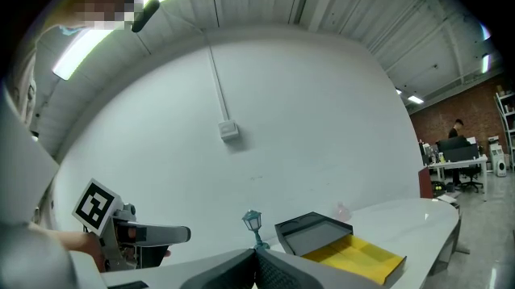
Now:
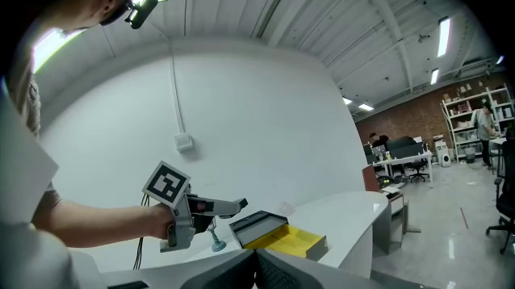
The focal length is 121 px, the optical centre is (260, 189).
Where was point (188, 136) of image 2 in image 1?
[233, 124]
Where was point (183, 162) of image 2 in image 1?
[227, 152]
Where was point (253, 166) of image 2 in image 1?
[306, 159]
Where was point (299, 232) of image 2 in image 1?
[368, 246]
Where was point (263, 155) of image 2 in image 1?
[317, 147]
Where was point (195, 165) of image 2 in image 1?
[241, 155]
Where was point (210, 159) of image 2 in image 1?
[257, 149]
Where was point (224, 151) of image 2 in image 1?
[273, 141]
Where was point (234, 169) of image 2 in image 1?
[284, 162]
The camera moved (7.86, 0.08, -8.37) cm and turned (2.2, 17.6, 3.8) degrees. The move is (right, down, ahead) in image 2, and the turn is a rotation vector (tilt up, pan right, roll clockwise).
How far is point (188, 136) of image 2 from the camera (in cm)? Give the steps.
Same point in image 1: (233, 124)
Lens distortion: too large to triangulate
Estimated depth: about 57.2 cm
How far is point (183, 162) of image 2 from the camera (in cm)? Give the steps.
Same point in image 1: (227, 152)
Lens distortion: too large to triangulate
Estimated depth: about 59.6 cm
